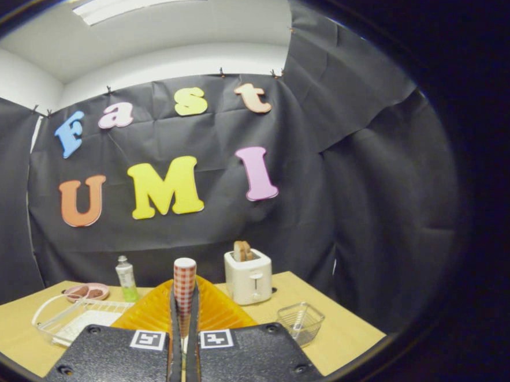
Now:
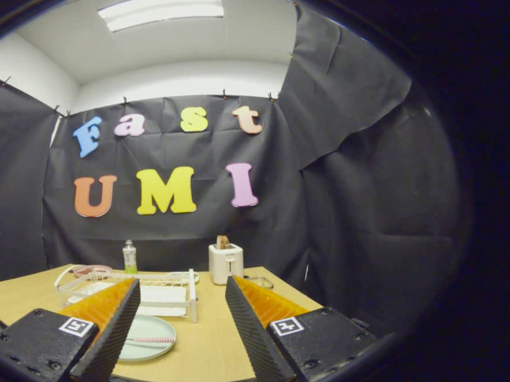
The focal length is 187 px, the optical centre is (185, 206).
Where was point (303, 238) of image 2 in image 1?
[330, 232]
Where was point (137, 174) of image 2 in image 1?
[129, 171]
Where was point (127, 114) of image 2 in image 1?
[112, 104]
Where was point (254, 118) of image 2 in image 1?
[260, 95]
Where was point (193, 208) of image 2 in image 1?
[199, 206]
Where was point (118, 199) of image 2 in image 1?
[110, 202]
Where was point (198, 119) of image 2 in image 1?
[195, 100]
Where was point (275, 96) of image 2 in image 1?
[278, 73]
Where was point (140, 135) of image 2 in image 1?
[128, 125]
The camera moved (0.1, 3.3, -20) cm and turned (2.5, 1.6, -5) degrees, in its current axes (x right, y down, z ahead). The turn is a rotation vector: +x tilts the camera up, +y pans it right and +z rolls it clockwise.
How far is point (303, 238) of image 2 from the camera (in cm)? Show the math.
In image 1: (330, 232)
Lens distortion: too large to triangulate
Depth by eye ≈ 96.3 cm
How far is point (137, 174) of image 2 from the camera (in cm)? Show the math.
In image 1: (129, 171)
Lens distortion: too large to triangulate
Depth by eye ≈ 108.6 cm
